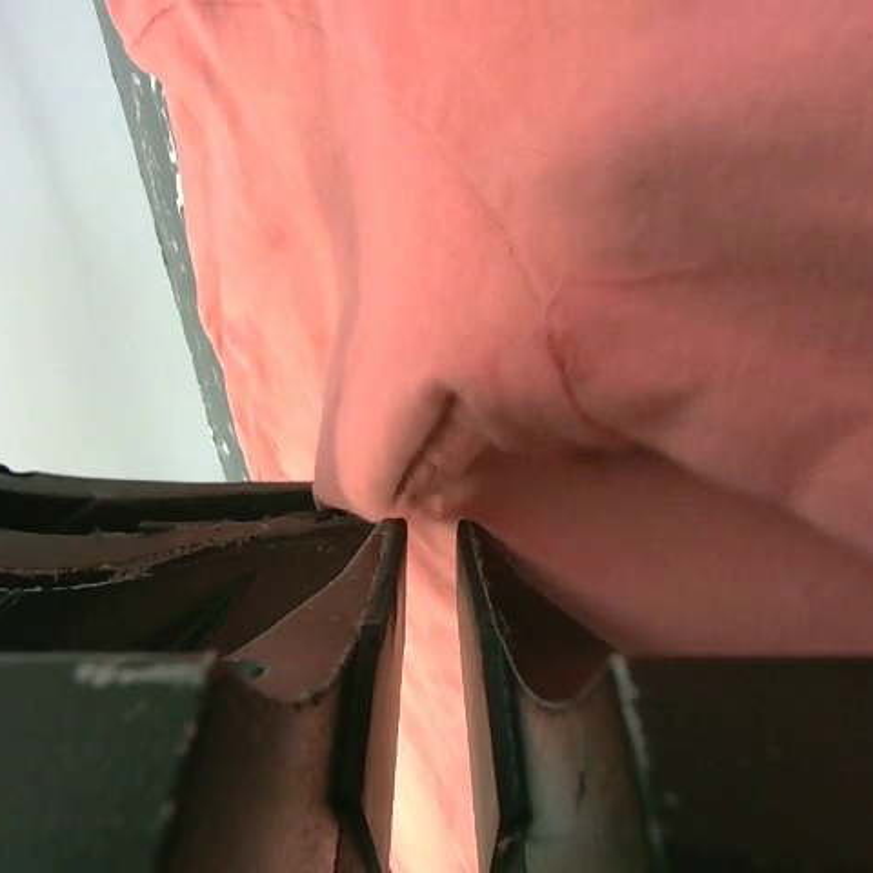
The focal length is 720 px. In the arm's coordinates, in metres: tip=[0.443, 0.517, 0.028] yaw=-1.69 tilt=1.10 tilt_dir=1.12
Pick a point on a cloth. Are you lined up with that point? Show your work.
Cloth: at (626, 282)
Where the gripper would land, going straight down: (437, 534)
Gap right in the picture: about 0.047 m
Gap up in the picture: about 0.070 m
Picture right, in the arm's axes = (cos(yaw), sin(yaw)) = (cos(-1.69), sin(-1.69)) = (-0.119, -0.993)
Picture up, in the arm's axes = (-sin(yaw), cos(yaw)) = (0.993, -0.119)
Move = gap right * picture right + gap up * picture up = 0.047 * (-0.119, -0.993) + 0.070 * (0.993, -0.119) = (0.064, -0.055) m
New position = tip + move = (0.443, 0.517) + (0.064, -0.055) = (0.507, 0.462) m
Distance to move = sqrt(0.064^2 + (-0.055)^2) = 0.084 m
Lined up (within 0.02 m)? 0.084 >= 0.02, so no
